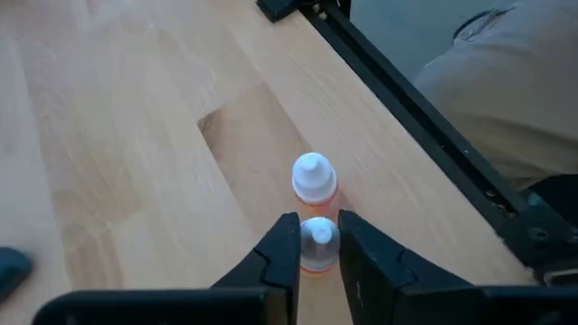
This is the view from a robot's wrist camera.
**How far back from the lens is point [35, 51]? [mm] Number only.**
236

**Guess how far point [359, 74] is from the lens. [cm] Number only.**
17.6

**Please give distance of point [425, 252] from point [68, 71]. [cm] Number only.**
25.9

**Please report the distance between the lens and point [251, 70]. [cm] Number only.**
19.1

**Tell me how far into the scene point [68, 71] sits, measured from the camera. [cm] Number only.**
22.1

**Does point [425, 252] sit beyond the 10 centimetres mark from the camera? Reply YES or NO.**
YES

